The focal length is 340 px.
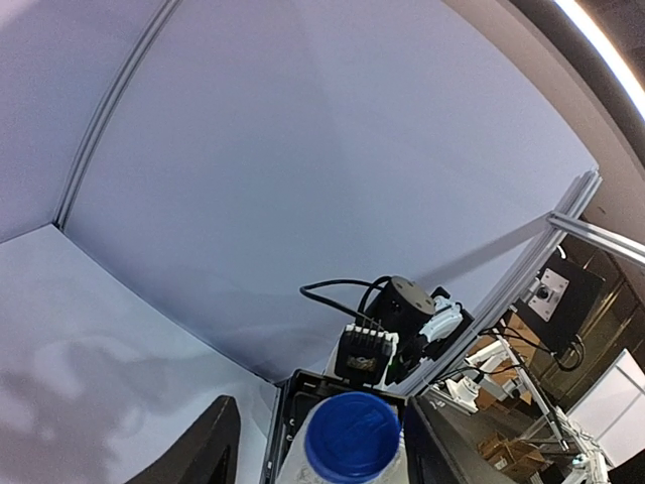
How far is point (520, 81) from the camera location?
24.79 inches

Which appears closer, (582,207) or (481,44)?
(481,44)

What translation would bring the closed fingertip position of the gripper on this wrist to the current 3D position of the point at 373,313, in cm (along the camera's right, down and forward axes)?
(5.1, 2.0, 22.7)

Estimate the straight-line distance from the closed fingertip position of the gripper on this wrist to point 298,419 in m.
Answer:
0.186

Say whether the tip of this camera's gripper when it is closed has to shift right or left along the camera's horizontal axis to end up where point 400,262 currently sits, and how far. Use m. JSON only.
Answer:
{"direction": "right", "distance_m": 0.177}

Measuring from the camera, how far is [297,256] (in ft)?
2.422

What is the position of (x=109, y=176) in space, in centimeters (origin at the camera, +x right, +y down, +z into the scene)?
(-49.8, -14.1, 69.7)

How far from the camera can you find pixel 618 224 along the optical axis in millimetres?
2243

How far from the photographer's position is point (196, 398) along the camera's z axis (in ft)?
1.917

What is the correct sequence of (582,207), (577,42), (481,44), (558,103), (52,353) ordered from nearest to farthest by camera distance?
1. (52,353)
2. (481,44)
3. (582,207)
4. (577,42)
5. (558,103)

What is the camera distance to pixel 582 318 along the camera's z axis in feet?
1.977

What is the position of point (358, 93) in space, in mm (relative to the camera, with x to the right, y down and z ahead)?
(77, -291, 652)

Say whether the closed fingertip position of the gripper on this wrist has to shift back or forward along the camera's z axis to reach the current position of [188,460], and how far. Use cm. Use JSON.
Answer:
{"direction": "back", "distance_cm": 3.3}

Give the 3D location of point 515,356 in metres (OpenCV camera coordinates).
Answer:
(0.542, 0.332, 0.806)

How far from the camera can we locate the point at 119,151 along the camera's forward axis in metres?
0.683

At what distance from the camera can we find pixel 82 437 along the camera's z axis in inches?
14.24

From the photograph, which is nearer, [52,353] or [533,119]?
[52,353]

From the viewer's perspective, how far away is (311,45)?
24.72 inches

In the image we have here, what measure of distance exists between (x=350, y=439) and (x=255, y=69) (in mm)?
697

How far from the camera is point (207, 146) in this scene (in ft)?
2.235

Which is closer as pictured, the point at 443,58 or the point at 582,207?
the point at 443,58

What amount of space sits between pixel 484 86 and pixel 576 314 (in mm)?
556

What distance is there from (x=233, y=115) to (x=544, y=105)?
70.5cm

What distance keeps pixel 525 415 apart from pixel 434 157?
4.775 meters

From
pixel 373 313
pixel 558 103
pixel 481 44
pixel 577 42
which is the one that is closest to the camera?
pixel 373 313

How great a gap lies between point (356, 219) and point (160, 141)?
0.460 m

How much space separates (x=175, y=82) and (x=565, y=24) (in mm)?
2263
